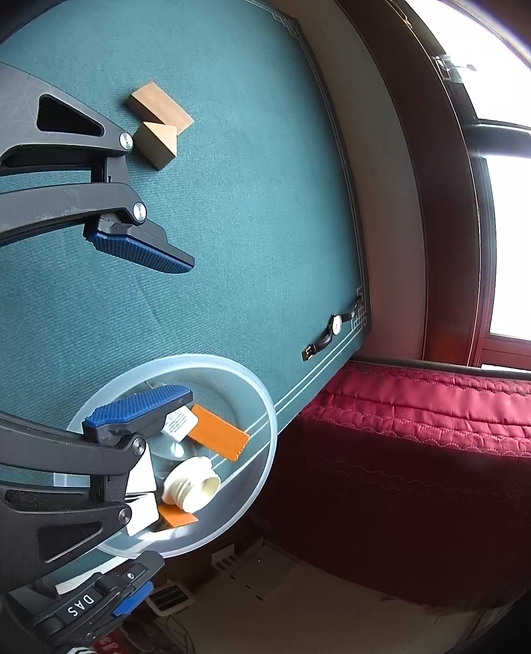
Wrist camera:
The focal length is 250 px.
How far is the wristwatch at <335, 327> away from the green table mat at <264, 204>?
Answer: 21.4 cm
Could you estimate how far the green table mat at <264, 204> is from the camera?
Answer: 24.7 cm
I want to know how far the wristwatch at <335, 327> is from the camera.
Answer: 37.2 cm
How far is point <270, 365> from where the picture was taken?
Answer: 28.8 cm
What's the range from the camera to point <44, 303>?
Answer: 12.3 cm
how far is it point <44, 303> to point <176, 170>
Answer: 14.6 cm
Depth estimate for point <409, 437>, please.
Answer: 26.4 cm
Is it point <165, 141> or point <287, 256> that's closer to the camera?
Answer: point <165, 141>
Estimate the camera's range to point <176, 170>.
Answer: 17.3 cm
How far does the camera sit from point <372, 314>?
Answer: 49.5 cm
